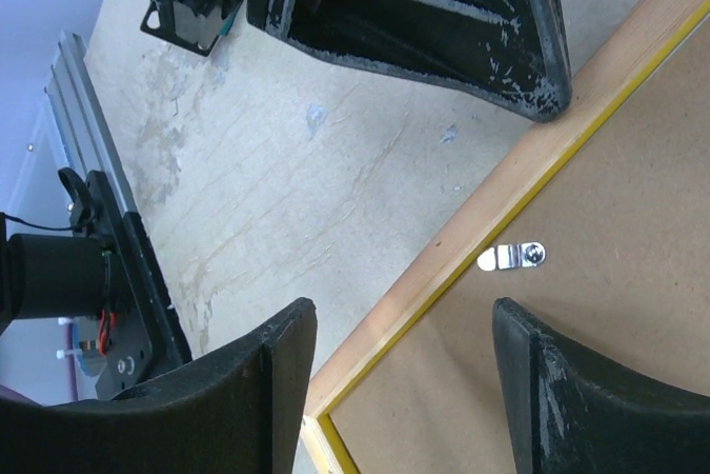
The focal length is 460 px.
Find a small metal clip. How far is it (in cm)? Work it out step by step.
Location: (504, 257)
Edge pixels: (477, 259), (545, 253)
Apparent size = sqrt((545 - 477)**2 + (259 - 253)**2) = 68 px
Actual size ~ 2.3 cm
Distance = focal length * actual size / apparent size = 460 * 2.3 / 68 = 15.6 cm
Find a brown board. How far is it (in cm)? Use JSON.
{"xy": [687, 220], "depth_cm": 12.4}
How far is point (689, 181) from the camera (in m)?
0.124
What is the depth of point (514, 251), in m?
0.152
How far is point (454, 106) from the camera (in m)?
0.184
